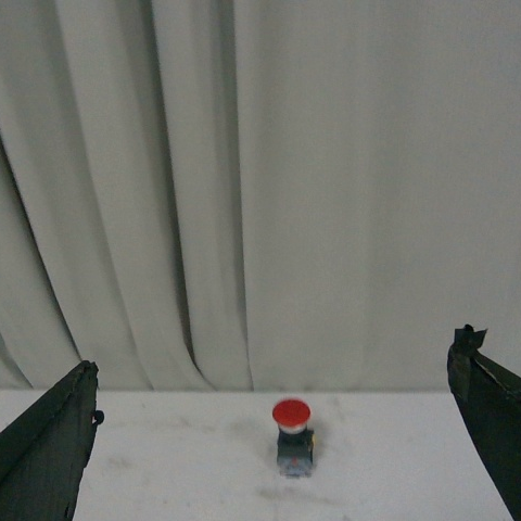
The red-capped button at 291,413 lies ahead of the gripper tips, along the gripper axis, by 0.22 meters.
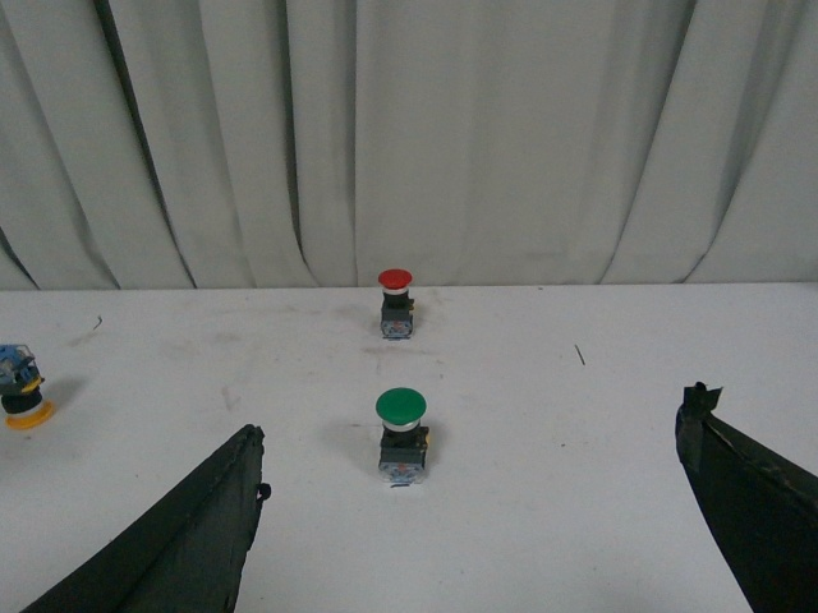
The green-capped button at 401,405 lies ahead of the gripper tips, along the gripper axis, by 0.22 meters.
